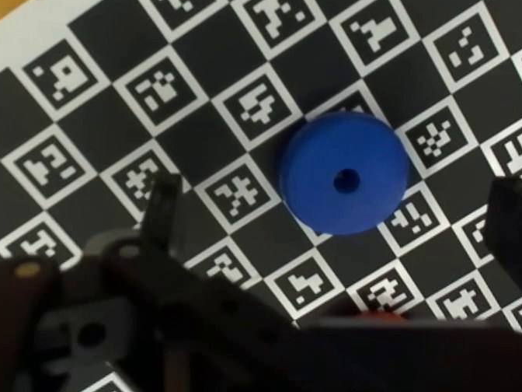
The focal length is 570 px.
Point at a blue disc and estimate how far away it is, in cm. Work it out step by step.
Location: (342, 169)
Opposite edges: (280, 173), (407, 173)
Span in the image = 407 − 280 = 127 px
Actual span ≈ 3.7 cm
Distance = focal length × actual span / span in the image = 570 × 3.7 / 127 = 16.6 cm
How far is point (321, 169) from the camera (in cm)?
16.4
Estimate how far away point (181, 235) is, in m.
0.152
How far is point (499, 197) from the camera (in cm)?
15.3
